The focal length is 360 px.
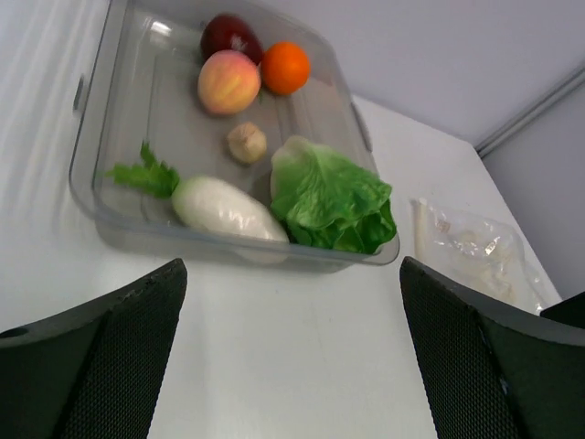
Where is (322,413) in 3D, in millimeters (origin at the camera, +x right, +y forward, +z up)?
(26, 317, -178)

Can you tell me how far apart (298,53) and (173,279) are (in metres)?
0.471

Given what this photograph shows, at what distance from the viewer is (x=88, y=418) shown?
0.260ft

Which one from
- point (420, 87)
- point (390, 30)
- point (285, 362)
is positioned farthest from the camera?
point (420, 87)

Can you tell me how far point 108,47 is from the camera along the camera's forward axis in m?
0.319

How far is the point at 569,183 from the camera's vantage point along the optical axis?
0.769 metres

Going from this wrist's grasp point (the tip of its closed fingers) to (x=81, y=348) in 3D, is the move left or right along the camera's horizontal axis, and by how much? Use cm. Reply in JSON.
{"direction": "left", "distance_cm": 4.4}

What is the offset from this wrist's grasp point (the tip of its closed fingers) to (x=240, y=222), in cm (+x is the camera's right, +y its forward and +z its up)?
(-4.7, 17.6, 1.2)

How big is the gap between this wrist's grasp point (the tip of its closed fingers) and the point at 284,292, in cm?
22.4

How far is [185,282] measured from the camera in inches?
5.94

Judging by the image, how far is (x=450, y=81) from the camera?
73.6 cm

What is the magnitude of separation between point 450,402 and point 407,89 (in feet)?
2.404

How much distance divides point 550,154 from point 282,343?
0.810 m

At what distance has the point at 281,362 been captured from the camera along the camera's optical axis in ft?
1.059

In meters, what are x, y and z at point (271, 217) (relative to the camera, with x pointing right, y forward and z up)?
(-0.022, 0.353, 0.000)

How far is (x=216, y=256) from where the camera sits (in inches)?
13.54

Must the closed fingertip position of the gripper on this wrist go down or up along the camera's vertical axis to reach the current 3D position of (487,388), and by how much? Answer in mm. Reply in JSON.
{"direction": "down", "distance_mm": 22}

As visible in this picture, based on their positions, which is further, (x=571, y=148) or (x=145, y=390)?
(x=571, y=148)

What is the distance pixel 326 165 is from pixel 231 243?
130 millimetres

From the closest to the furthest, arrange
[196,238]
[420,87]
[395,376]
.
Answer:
[196,238] → [395,376] → [420,87]

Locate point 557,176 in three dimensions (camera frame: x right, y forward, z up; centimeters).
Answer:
(59.4, 79.2, 9.0)

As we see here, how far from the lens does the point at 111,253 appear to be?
292 millimetres

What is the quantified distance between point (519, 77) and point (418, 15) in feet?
1.052

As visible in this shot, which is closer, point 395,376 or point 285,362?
point 285,362

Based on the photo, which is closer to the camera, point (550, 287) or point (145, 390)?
point (145, 390)

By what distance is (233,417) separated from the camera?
27.7 cm

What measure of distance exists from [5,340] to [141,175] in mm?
279
